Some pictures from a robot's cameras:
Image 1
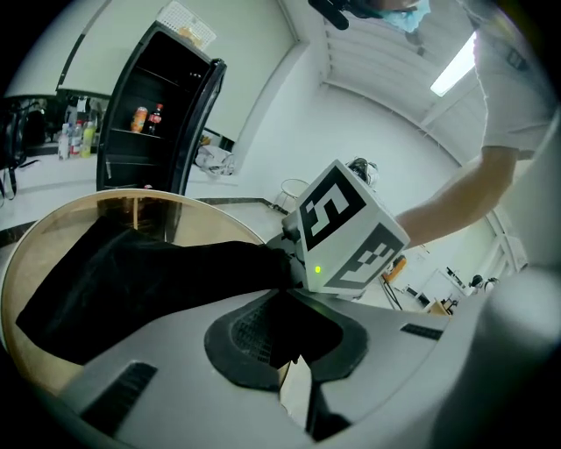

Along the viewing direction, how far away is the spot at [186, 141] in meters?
0.5
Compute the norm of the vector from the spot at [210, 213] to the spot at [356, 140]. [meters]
2.5
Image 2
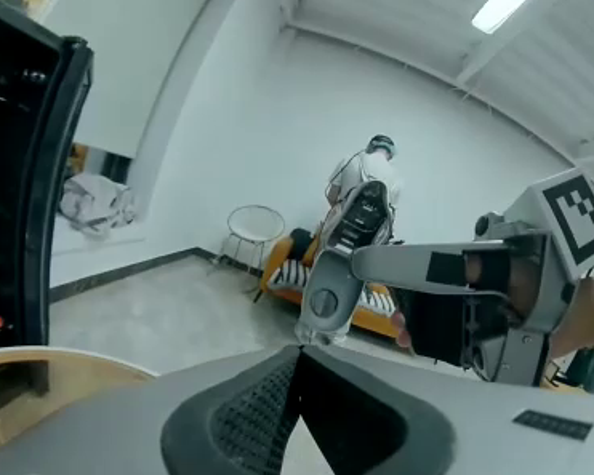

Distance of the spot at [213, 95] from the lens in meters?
1.6
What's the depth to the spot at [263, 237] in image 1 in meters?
1.4
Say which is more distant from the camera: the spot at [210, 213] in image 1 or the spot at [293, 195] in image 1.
spot at [293, 195] in image 1
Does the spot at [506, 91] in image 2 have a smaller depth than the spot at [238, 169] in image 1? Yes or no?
no
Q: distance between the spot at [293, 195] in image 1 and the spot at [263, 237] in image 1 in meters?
1.0
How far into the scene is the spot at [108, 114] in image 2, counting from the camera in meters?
1.0
